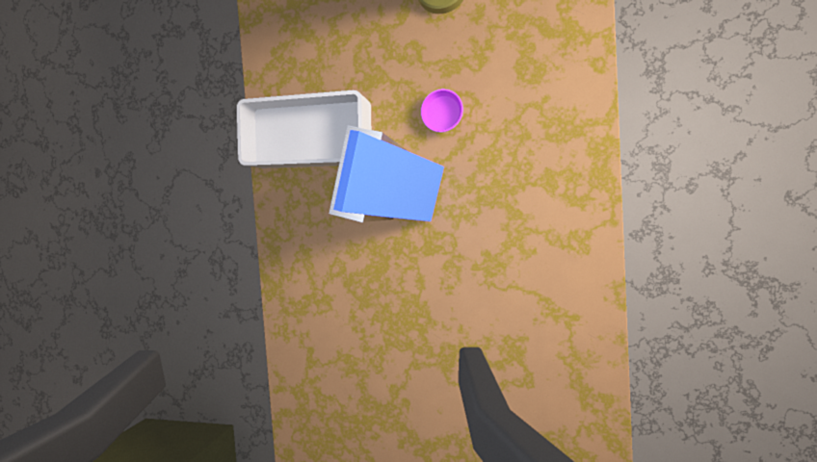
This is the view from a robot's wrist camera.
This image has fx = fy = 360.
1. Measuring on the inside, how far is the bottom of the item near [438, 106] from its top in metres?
0.017 metres
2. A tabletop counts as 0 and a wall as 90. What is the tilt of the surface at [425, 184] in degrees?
72 degrees
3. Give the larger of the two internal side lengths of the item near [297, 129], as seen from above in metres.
0.224 metres
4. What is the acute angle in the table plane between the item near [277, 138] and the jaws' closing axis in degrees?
0 degrees
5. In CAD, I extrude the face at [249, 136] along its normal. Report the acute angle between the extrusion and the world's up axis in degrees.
90 degrees
